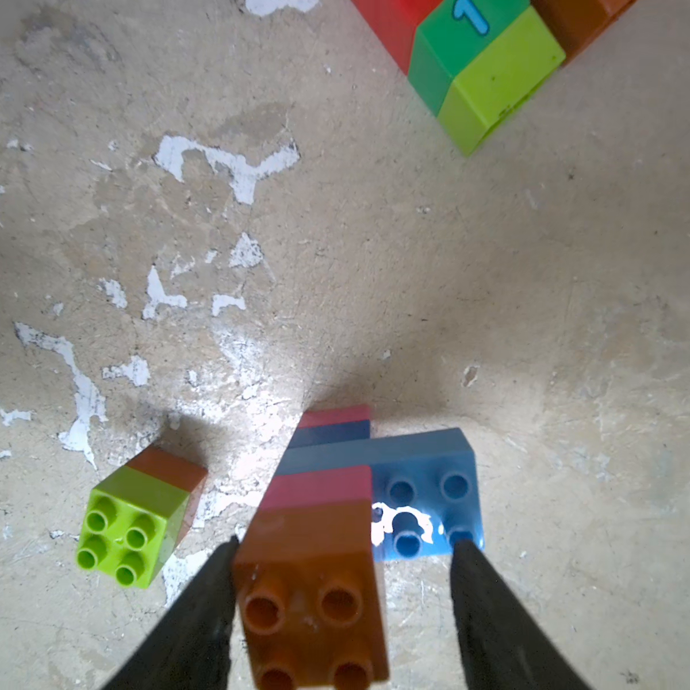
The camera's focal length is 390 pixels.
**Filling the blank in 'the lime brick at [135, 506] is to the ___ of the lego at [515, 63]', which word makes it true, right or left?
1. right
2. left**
2. left

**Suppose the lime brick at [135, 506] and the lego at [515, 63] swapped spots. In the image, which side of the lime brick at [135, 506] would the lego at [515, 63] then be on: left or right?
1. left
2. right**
1. left

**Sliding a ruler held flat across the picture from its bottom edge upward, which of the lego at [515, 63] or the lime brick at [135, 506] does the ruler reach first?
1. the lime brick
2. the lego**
1. the lime brick

